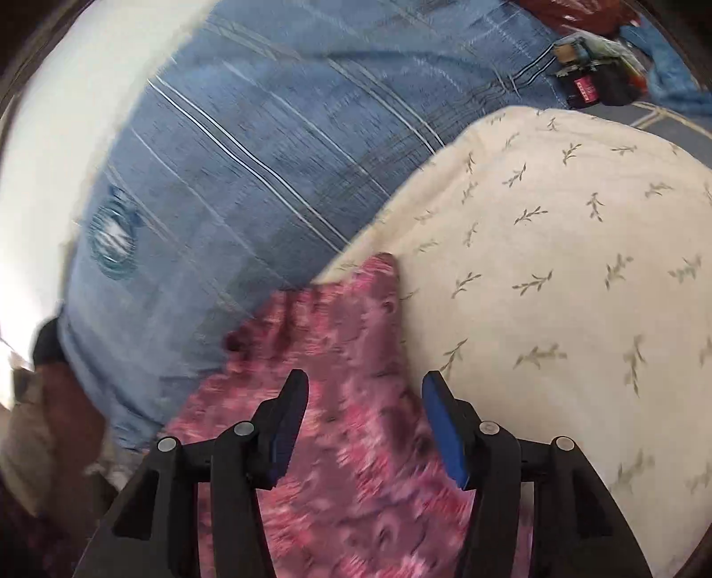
**Question:** Could you estimate how far the point at (277, 228) is from the camera?
a: 0.138 m b: 0.301 m c: 0.657 m
**Answer:** b

**Question:** Estimate how far from the lens the point at (459, 330) is.
a: 0.235 m b: 0.163 m
**Answer:** b

**Question:** Would you say the point at (539, 226) lies more than 0.07 m from where the camera is?
a: Yes b: No
**Answer:** a

**Question:** Report the depth value at the point at (158, 154).
a: 0.251 m b: 0.123 m
**Answer:** a

**Question:** Would the point at (349, 321) be more than 0.3 m from the camera in this shot?
a: Yes b: No
**Answer:** b

**Question:** Does the point at (505, 445) or the point at (428, 499) sit farther from the camera?
a: the point at (428, 499) b: the point at (505, 445)
**Answer:** a

**Question:** how far is the point at (158, 154) from the point at (539, 226) in real life
a: 0.818 m b: 0.426 m
**Answer:** b

